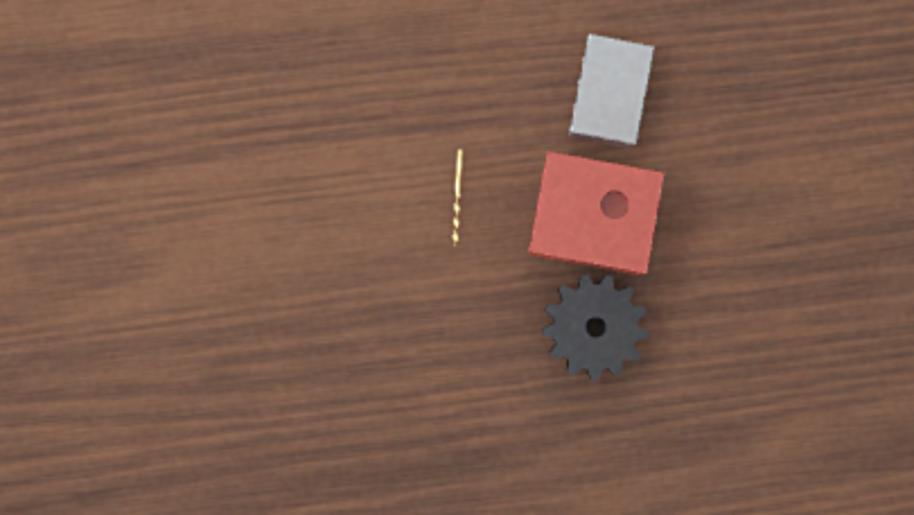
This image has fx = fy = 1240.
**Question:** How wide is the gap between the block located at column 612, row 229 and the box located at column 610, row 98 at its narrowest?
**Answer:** 1.5 cm

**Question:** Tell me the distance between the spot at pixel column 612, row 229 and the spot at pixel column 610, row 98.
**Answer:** 7.5 cm

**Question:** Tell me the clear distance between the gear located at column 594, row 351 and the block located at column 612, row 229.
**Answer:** 0.4 cm

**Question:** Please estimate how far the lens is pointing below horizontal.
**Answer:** 86°

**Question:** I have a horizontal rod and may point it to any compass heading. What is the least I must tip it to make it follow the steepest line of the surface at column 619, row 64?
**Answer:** 0°

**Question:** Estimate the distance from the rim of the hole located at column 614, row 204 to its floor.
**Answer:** 0.8 cm

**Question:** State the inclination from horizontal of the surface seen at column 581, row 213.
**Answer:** 0°

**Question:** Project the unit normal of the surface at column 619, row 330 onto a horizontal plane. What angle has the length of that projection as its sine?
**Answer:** 1°

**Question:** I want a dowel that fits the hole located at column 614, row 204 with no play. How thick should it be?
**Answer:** 1.5 cm

